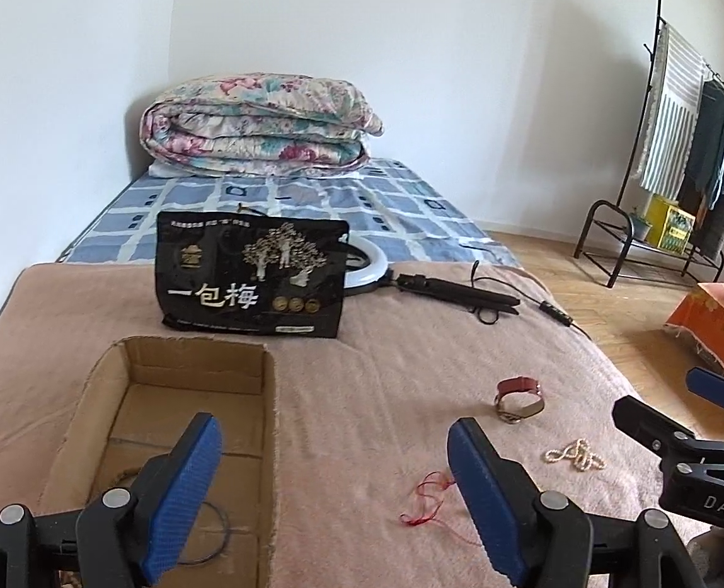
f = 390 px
Measured from the camera, the spot at [86, 137] is 67.5 centimeters away.
In this image, the depth of the spot at [343, 111] is roughly 107.1 centimeters.
The camera is separated from the spot at [237, 144] by 107.1 centimeters.
Along the camera's viewing axis, the spot at [65, 521] is 5.7 centimeters out.
Along the optical axis, the spot at [283, 45] is offset behind the spot at [150, 472] by 125.9 centimeters.
Looking through the camera, the spot at [157, 38] is about 103.8 centimeters away.
